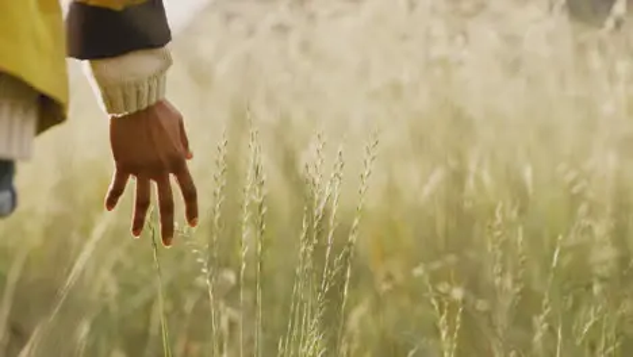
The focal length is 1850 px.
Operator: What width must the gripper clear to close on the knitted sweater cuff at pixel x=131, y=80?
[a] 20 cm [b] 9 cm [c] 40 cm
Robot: [b] 9 cm
